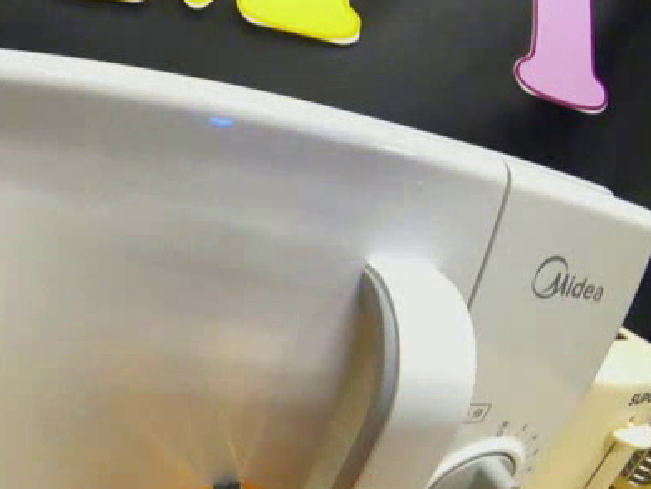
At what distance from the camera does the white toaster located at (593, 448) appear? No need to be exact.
approximately 235 millimeters

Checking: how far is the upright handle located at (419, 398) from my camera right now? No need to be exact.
approximately 109 millimeters

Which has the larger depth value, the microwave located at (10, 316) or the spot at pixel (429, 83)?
the spot at pixel (429, 83)

